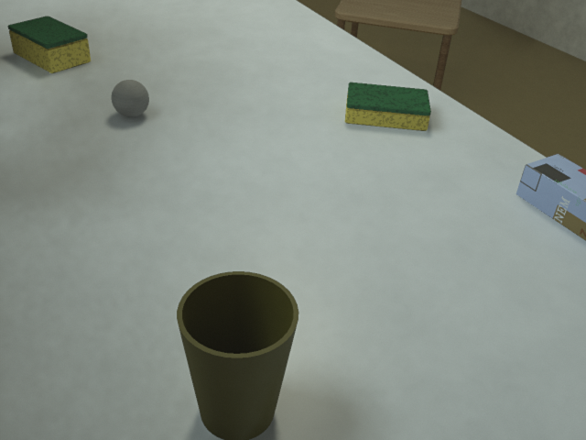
### I'd like the distance from the camera to the cup at (x=237, y=328). Answer in cm. Roughly is fine.
41 cm

### depth of pixel (x=233, y=408)
Answer in cm. Roughly is fine.
37 cm

### What distance is the sponge at (x=387, y=106) from the camera at, in cm? Roughly is fine.
74 cm

